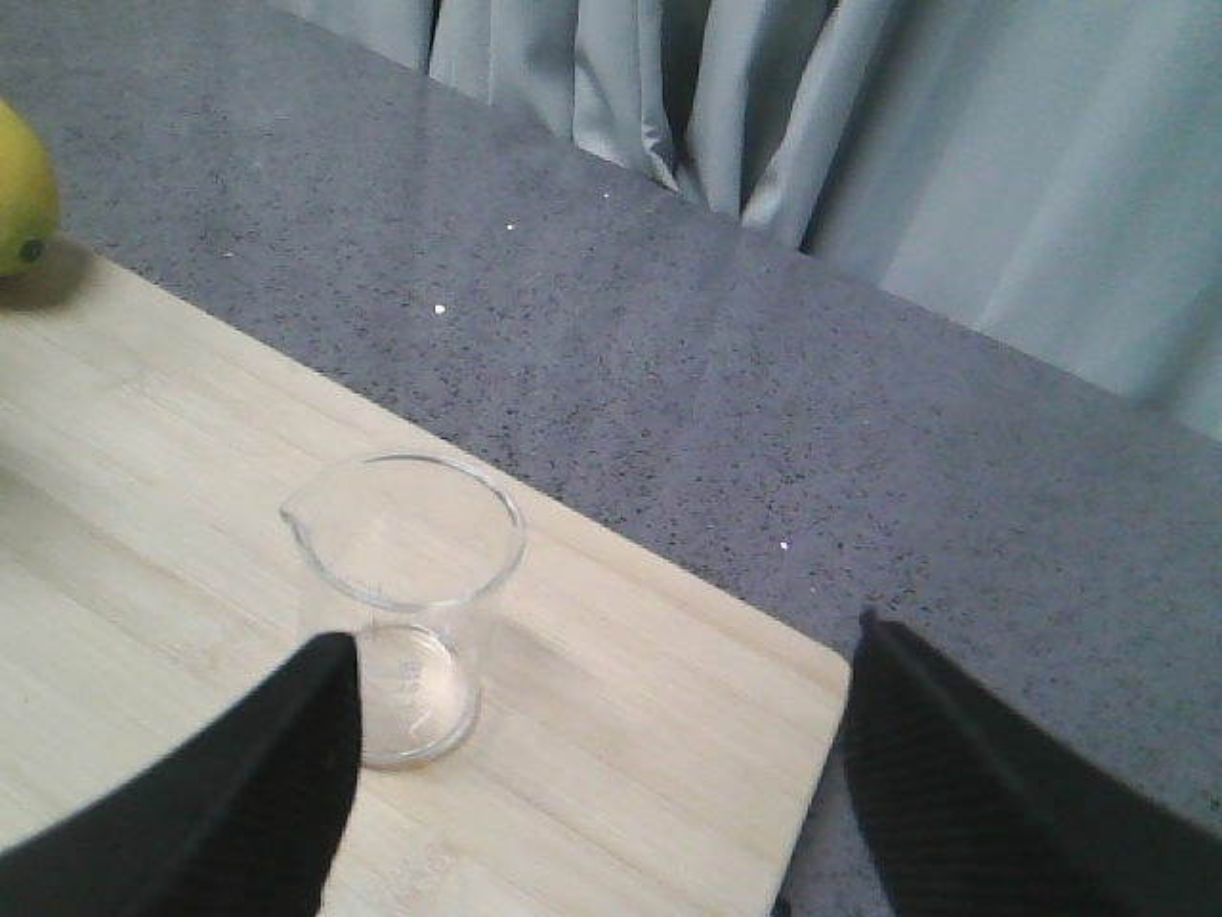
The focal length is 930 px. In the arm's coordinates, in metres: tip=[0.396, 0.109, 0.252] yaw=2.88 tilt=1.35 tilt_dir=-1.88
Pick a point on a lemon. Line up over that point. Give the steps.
Lemon: pixel (25, 190)
Spot straight below the gripper: below the image
Gap right in the image ≈ -0.185 m
Gap up in the image ≈ 0.228 m
Image right, in the arm's axes = (cos(yaw), sin(yaw)) = (cos(2.88), sin(2.88)) = (-0.966, 0.259)
Image up, in the arm's axes = (-sin(yaw), cos(yaw)) = (-0.259, -0.966)
Move = gap right × image right + gap up × image up = -0.185 × (-0.966, 0.259) + 0.228 × (-0.259, -0.966) = (0.120, -0.268) m
Goal = tip + move = (0.396, 0.109) + (0.120, -0.268) = (0.516, -0.159) m
Distance to move = √(0.120² + (-0.268)²) = 0.294 m
Lined up already (within 0.02 m)? 0.294 ≥ 0.02, so no
